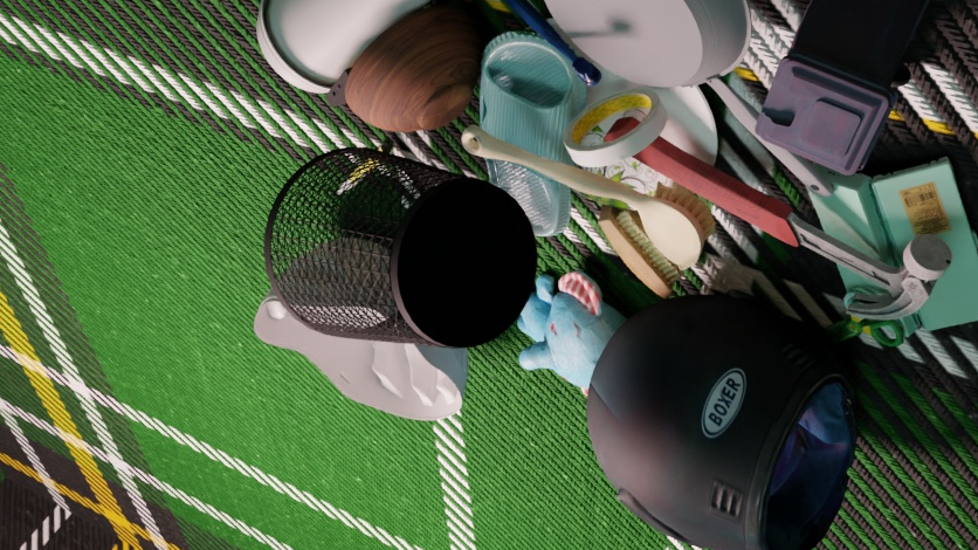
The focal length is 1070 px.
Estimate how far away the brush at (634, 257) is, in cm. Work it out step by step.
Edges: (602, 207), (672, 292)
True size across the line of sight ≈ 11.5 cm
Size in the image = √((672 − 602)² + (292 − 207)²) = 110 px
Depth = focal length × true size / size in the image = 1070 × 11.5 / 110 = 111.9 cm
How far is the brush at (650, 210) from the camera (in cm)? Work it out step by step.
Edges: (470, 125), (701, 251)
True size across the line of sight ≈ 24.4 cm
Size in the image = √((701 − 470)² + (251 − 125)²) = 263 px
Depth = focal length × true size / size in the image = 1070 × 24.4 / 263 = 99.3 cm
